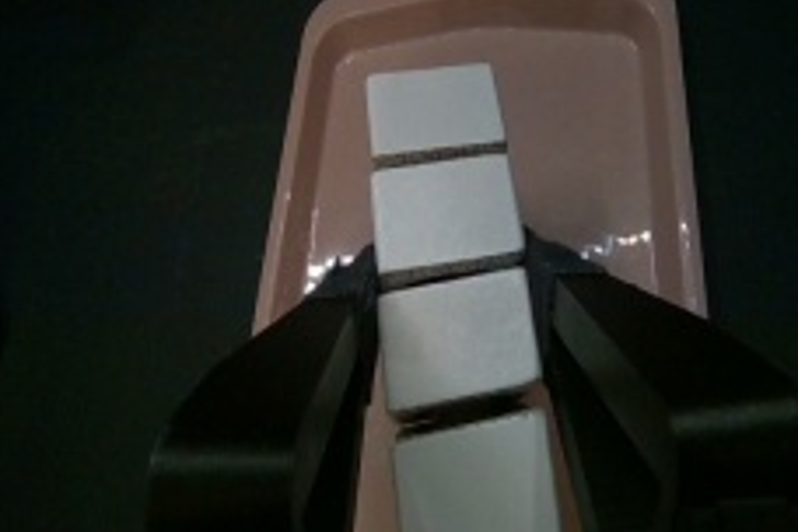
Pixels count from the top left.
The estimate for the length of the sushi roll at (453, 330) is 0.034 m.
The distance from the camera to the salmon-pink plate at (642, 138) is 0.199 m.
